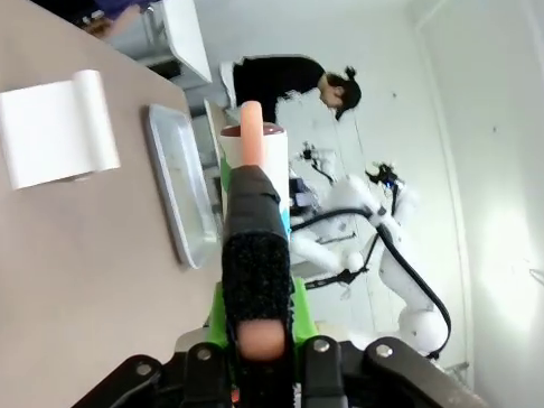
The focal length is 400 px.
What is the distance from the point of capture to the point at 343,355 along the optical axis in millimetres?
108

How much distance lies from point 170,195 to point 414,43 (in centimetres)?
382.4

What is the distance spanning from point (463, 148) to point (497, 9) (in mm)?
1412

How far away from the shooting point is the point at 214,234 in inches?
44.30

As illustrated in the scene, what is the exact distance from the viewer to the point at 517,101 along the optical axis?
7.516 feet

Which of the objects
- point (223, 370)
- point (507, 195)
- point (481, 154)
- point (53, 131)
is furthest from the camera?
point (481, 154)

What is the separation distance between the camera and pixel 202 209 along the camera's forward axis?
1.085 m

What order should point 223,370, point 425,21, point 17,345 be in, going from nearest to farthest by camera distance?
point 223,370 < point 17,345 < point 425,21

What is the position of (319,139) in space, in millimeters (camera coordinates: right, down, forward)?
(497, -665, 4131)

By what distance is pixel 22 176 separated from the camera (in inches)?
13.93

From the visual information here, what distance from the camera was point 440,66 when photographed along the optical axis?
11.120ft

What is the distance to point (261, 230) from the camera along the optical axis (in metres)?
0.104

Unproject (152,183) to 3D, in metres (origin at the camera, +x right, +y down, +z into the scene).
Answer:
(-0.233, -0.040, 0.766)

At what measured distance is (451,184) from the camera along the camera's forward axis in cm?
378.7

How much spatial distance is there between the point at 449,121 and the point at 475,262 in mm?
1351

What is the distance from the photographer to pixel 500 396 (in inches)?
119.06

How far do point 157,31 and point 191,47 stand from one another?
0.162 metres

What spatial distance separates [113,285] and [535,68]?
8.197ft

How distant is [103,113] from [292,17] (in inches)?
152.67

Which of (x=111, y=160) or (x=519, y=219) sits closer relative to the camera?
(x=111, y=160)

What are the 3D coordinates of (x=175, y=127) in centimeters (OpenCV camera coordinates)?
(-24.7, -19.7, 100.0)

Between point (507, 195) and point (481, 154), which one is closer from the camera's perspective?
point (507, 195)

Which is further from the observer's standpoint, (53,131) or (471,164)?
(471,164)
